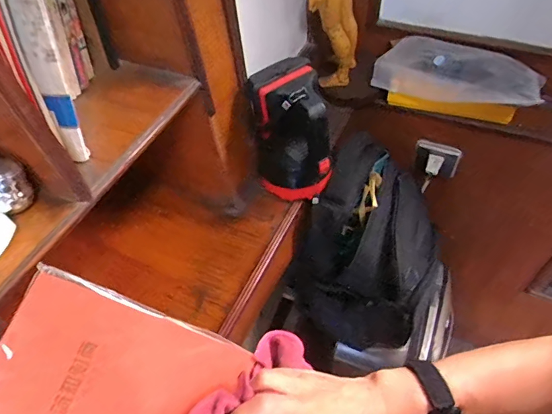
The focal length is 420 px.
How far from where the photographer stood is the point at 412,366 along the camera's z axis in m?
0.415

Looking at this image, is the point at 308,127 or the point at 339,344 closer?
the point at 308,127

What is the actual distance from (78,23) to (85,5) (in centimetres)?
2.2

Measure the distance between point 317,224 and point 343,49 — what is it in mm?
360

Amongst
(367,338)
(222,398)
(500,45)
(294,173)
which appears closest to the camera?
(222,398)

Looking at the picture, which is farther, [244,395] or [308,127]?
[308,127]

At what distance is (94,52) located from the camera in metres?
0.566

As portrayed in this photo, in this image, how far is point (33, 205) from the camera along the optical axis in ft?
1.405

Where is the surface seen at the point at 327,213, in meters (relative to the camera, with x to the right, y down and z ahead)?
(0.096, 0.012, 0.780)

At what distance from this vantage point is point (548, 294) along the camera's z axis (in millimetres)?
1124

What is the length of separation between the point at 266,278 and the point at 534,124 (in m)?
0.587

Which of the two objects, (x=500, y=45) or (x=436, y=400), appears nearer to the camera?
(x=436, y=400)

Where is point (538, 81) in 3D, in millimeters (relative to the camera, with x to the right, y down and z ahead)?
(481, -229, 764)

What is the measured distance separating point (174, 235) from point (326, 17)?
0.499 metres

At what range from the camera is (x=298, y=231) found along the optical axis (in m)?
0.825

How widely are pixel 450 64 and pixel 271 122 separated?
40.4cm

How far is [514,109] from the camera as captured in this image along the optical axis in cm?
78.6

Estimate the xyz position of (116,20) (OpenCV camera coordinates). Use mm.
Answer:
(-197, -230, 520)

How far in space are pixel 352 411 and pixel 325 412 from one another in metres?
0.034

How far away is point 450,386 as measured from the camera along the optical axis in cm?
39.5

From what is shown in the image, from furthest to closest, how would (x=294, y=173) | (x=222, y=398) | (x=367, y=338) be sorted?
(x=367, y=338) → (x=294, y=173) → (x=222, y=398)

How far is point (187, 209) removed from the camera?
0.765 m

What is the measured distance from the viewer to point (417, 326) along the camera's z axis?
1009 millimetres
